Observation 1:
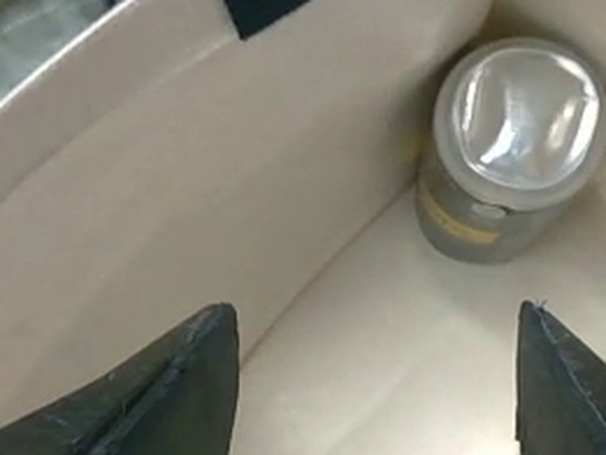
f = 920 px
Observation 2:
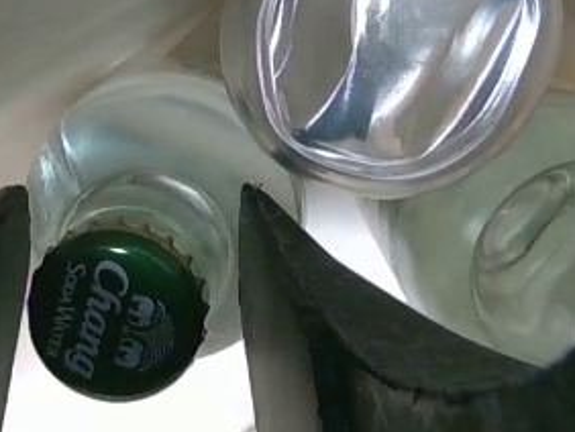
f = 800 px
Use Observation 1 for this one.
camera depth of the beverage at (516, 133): 10.8 inches
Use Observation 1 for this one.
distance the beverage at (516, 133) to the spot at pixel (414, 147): 3.8 inches
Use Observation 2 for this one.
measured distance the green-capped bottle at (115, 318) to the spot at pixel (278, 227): 1.1 inches
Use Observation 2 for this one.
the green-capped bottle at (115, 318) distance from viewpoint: 4.7 inches
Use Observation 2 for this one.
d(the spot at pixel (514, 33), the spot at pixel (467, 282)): 2.2 inches
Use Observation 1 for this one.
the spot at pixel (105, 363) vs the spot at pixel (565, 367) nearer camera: the spot at pixel (565, 367)
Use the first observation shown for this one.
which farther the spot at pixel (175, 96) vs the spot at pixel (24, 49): the spot at pixel (24, 49)
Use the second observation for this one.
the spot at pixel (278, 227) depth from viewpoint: 4.7 inches
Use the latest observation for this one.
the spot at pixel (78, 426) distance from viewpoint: 12.0 inches
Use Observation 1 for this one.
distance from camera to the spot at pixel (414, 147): 14.5 inches
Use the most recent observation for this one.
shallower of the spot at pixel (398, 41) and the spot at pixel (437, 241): the spot at pixel (398, 41)
